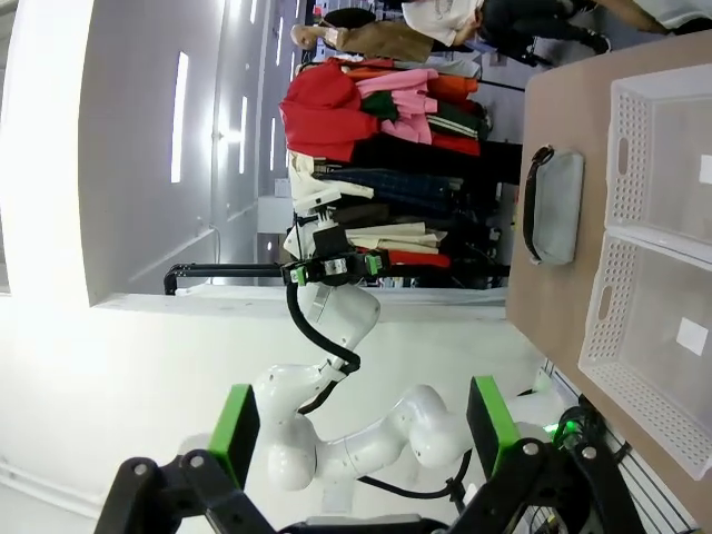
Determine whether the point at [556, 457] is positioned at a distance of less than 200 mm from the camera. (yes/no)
yes
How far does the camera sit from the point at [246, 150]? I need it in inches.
Around 210.3 in.
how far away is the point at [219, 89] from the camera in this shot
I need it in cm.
396.2 cm or so.
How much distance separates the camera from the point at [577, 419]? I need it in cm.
Looks like 76.9 cm.
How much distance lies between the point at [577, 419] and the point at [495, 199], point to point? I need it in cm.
250.6 cm
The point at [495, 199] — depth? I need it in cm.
It's about 302.8 cm away.
